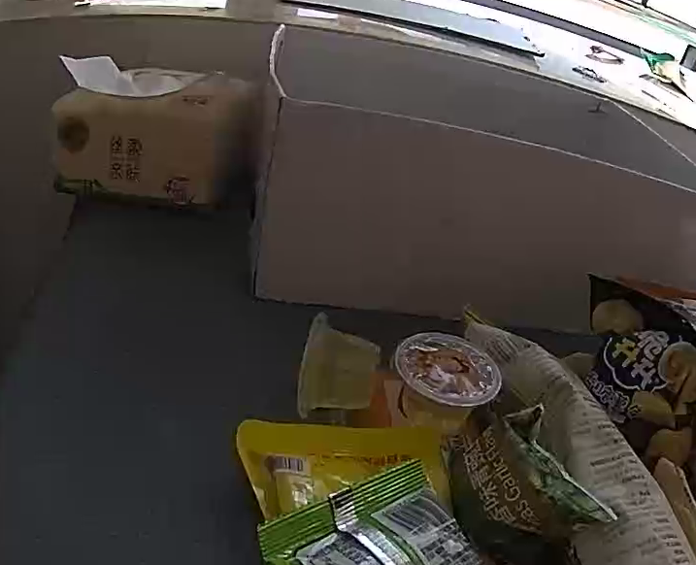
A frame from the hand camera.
The distance from the camera to the spot at (651, 78) comes out to 77.0 centimeters.
For the spot at (458, 282) versus the spot at (151, 80), the deeper object is the spot at (151, 80).
The spot at (651, 281) sits 34.9 centimeters from the camera.
